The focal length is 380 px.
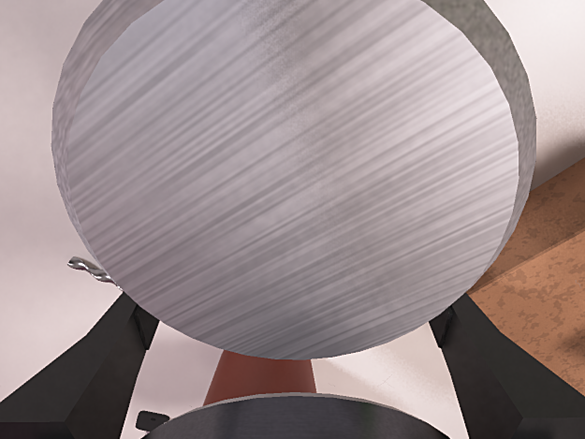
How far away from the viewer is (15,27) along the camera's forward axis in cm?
14.9

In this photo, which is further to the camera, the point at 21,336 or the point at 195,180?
the point at 21,336

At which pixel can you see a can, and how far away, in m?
(294,160), 0.046 m

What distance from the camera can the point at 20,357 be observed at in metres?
0.262

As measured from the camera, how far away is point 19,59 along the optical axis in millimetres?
156

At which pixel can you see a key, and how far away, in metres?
(150, 420), 0.298 metres

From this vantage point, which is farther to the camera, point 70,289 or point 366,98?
point 70,289

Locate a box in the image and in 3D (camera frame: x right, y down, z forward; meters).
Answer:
(549, 277), at (0.114, 0.026, 0.167)

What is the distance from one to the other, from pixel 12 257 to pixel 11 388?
135 mm

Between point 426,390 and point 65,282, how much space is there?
9.95 inches

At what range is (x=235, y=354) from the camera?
9.24 inches

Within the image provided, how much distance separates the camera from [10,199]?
0.193m

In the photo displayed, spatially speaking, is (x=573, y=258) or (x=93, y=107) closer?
(x=93, y=107)

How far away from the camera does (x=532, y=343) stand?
19.1 cm

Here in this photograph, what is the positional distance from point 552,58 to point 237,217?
0.540 ft

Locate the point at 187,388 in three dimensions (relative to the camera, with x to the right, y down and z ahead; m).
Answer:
(-0.077, 0.125, 0.279)

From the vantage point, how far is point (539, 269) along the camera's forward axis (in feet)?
0.539

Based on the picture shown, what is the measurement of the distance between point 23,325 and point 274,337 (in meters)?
0.252

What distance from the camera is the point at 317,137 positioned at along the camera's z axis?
0.146 feet

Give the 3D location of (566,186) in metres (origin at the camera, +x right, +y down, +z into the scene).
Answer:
(0.124, -0.015, 0.171)
